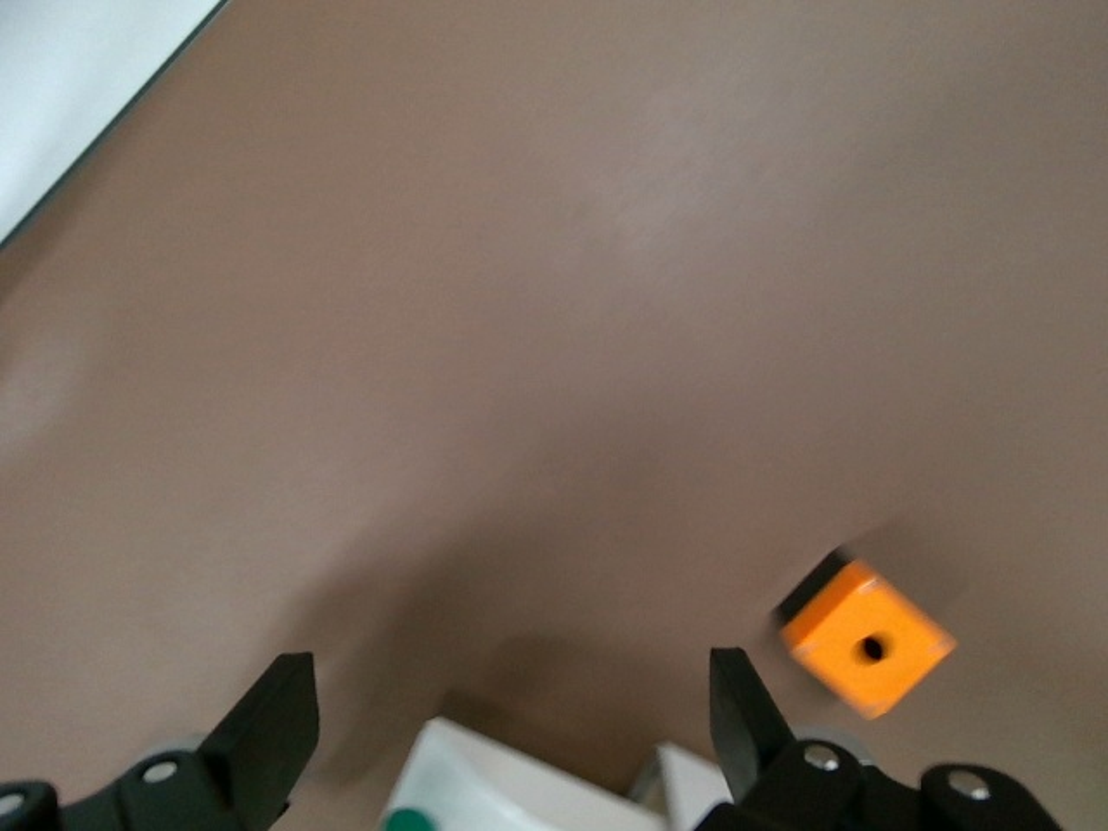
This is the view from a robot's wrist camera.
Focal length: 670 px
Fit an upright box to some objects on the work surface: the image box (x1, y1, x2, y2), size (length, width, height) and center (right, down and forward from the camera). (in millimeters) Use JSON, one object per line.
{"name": "orange block", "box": [781, 561, 956, 718], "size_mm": [88, 81, 59], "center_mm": [221, 156, 489]}

